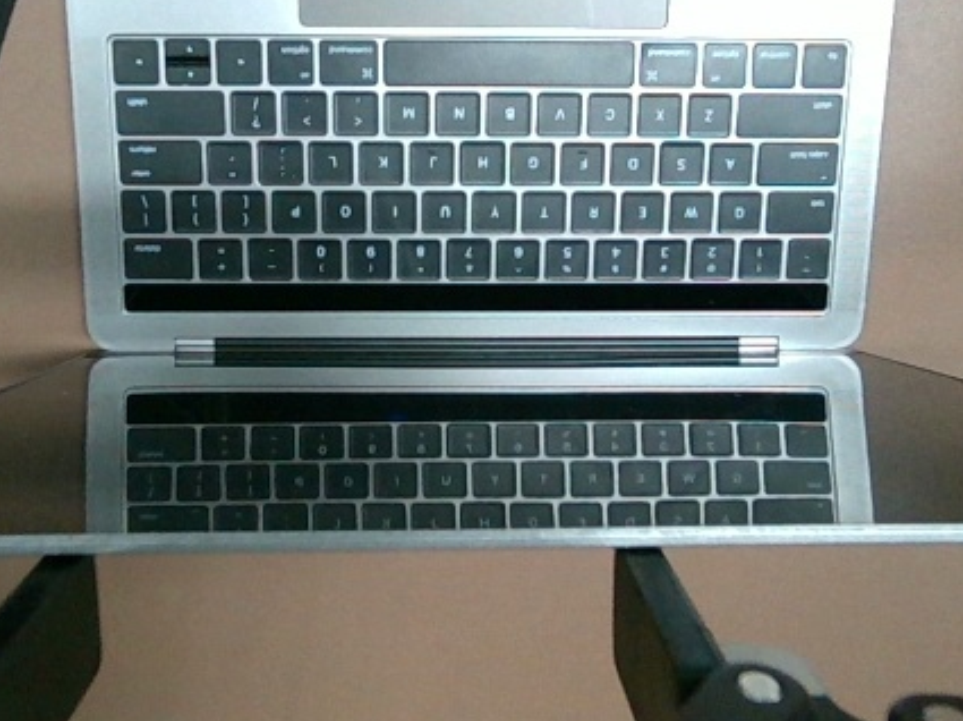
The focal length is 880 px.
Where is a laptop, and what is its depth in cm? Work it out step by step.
Pixel: (481, 80)
Opposite edges: (78, 153), (876, 162)
Apparent size = sqrt((876 - 78)^2 + (162 - 153)^2) = 798 px
Real size ≈ 30.1 cm
Distance from the camera = focal length * real size / apparent size = 880 * 30.1 / 798 = 33.2 cm
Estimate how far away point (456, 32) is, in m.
0.321
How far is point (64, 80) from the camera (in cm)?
32.7
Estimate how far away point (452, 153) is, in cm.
32.9
